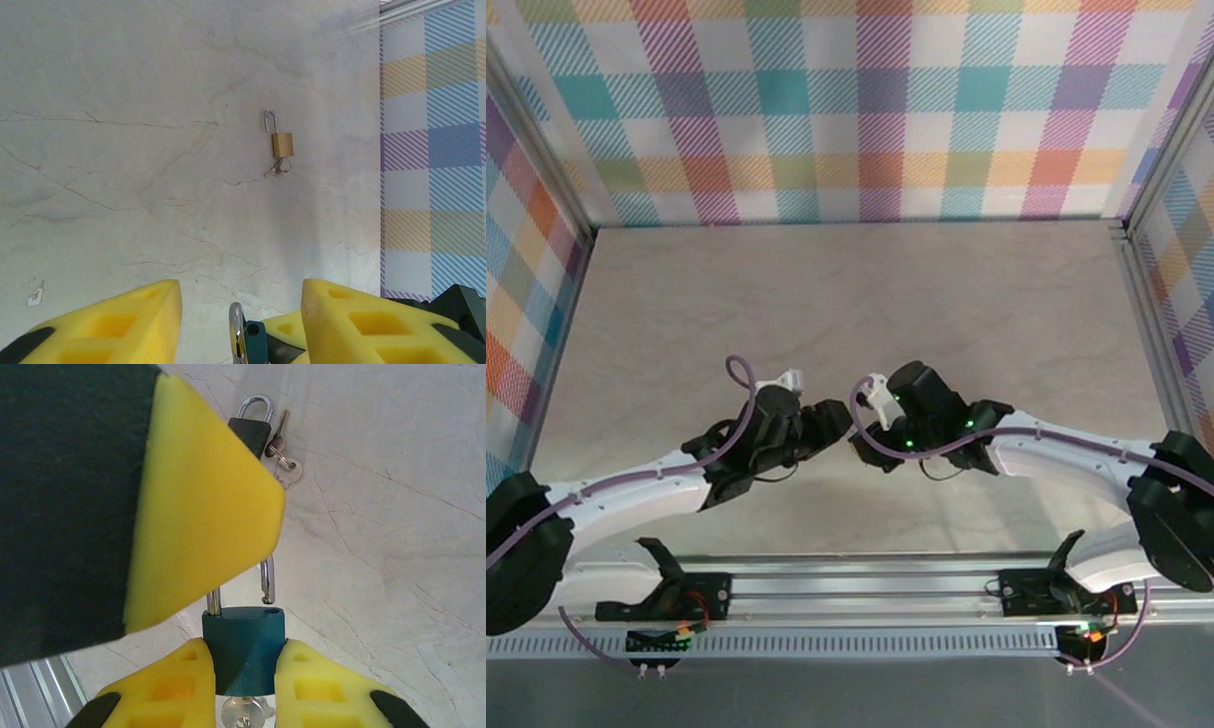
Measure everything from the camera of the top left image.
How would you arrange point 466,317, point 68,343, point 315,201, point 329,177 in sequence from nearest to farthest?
point 68,343, point 466,317, point 315,201, point 329,177

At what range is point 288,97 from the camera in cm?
32.6

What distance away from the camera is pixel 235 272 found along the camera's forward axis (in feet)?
0.816

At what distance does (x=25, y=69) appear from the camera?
0.139 meters

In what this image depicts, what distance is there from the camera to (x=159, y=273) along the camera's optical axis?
0.192 m

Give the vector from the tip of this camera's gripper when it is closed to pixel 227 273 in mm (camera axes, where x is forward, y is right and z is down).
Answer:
(148, -10, 38)

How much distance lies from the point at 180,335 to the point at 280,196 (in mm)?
160

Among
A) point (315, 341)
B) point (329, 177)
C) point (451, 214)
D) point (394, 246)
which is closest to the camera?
point (315, 341)

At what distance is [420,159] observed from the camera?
63.7cm

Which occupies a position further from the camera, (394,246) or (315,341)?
(394,246)

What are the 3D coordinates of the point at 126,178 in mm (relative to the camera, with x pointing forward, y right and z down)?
(176, -66, -3)

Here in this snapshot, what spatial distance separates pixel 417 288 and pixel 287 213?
1.543 feet

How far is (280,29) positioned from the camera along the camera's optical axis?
1.048ft

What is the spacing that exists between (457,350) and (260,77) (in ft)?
0.881

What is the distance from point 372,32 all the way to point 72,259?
0.669 m

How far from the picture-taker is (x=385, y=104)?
2.291ft

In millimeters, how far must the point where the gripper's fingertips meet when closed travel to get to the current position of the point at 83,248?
104

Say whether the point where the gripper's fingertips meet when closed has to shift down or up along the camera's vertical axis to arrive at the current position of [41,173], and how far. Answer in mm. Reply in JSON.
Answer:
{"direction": "up", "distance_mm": 40}

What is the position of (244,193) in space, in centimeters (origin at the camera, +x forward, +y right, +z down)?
(26.2, 0.5, 0.9)

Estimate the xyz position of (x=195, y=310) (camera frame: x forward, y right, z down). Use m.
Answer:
(0.214, -0.031, 0.092)

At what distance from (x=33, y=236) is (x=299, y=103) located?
0.291 metres

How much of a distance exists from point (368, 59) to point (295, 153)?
0.364 meters

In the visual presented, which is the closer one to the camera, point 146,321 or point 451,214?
point 146,321

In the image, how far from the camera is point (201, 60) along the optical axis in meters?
0.228

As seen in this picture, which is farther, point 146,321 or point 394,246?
point 394,246

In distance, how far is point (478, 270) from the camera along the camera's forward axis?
55.2cm

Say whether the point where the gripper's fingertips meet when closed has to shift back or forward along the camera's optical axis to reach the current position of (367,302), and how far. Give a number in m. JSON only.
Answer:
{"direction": "back", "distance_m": 0.020}
